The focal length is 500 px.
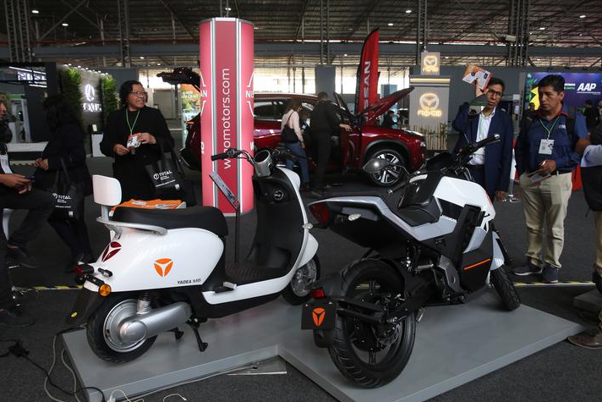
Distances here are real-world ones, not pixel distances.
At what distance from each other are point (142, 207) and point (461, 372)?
1698mm

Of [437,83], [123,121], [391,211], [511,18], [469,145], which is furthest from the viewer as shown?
[511,18]

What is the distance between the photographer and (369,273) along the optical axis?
224cm

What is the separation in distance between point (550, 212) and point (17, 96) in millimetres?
15296

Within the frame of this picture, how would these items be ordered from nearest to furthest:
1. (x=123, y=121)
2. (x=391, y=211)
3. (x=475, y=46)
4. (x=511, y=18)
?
(x=391, y=211) < (x=123, y=121) < (x=511, y=18) < (x=475, y=46)

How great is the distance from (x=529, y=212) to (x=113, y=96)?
13.9 meters

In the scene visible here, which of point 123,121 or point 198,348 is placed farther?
point 123,121

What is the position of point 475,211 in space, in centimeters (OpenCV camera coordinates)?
(95, 6, 269)

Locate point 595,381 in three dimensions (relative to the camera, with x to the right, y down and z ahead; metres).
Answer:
(1.41, 0.86, 2.36)

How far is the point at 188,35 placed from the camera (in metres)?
23.6

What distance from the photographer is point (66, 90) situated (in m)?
13.1

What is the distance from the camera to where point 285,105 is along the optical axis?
326 inches

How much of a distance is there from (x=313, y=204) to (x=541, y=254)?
114 inches

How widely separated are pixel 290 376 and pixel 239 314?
698mm

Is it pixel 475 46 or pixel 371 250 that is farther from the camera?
pixel 475 46

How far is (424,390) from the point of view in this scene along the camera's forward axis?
7.14 feet

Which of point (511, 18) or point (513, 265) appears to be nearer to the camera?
point (513, 265)

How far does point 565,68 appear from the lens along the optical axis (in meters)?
15.1

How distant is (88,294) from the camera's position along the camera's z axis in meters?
2.24

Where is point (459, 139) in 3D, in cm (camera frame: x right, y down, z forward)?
(123, -48, 386)

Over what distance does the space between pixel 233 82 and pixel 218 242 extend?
367 cm

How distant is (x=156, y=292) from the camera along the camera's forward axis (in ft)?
7.78

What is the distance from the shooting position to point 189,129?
8.40 metres
